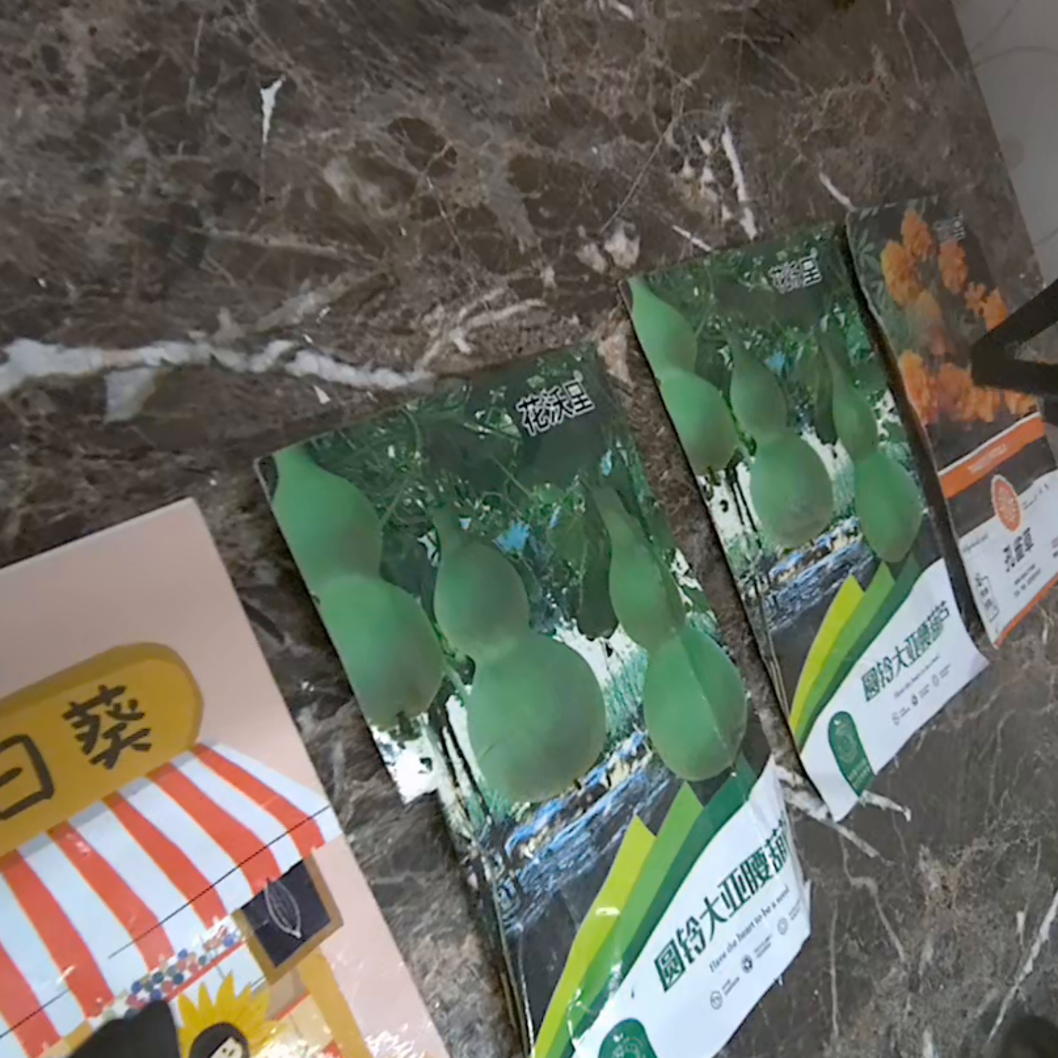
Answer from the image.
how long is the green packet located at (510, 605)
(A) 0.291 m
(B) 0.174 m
B

